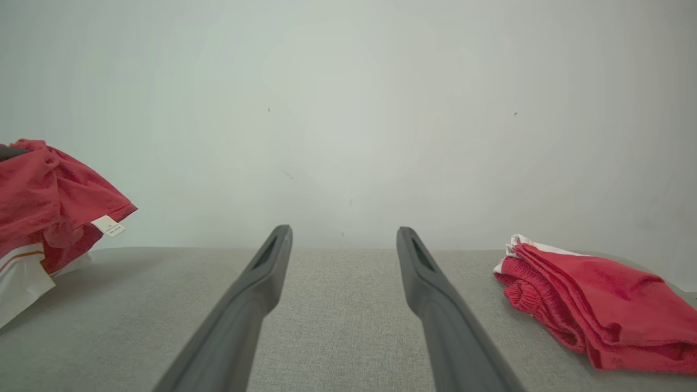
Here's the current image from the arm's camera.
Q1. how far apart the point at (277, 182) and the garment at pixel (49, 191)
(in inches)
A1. 17.0

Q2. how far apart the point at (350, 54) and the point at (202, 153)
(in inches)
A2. 17.7

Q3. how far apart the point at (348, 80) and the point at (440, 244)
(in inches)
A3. 18.1

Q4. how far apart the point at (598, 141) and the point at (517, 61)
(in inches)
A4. 10.0

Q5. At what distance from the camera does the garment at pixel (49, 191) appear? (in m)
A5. 0.295

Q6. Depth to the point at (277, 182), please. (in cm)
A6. 69.2

